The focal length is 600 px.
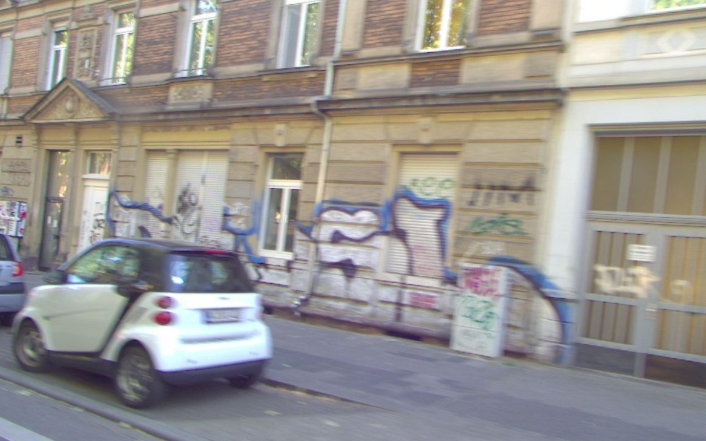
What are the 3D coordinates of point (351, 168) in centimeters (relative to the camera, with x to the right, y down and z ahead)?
(-2, -97, 1198)

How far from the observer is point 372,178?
38.3 ft

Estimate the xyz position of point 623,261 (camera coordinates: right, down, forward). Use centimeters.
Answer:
(428, 61, 922)

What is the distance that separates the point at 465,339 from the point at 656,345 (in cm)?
292

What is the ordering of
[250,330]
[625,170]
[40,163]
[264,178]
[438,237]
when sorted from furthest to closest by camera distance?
[40,163], [264,178], [438,237], [625,170], [250,330]

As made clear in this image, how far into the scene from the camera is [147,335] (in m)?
5.57

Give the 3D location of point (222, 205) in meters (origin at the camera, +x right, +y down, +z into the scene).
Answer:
(-3.11, -0.31, 14.66)

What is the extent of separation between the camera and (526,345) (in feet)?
31.4

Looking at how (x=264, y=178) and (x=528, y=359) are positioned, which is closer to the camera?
(x=528, y=359)

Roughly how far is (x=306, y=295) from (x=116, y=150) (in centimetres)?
772

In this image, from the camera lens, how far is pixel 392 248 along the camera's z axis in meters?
11.6

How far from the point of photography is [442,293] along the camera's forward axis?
10.6 m

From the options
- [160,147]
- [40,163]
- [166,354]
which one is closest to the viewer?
[166,354]

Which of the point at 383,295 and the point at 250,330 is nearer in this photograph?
the point at 250,330

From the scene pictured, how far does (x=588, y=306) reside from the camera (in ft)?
30.8

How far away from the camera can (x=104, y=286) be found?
20.2ft

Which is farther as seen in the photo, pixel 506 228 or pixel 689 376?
pixel 506 228

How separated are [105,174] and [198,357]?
14.2 meters

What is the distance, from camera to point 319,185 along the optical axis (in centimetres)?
1257

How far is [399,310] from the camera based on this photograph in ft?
36.3

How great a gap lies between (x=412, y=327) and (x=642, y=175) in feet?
14.9

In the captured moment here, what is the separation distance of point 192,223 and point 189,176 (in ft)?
3.81

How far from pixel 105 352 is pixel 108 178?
12.1 m
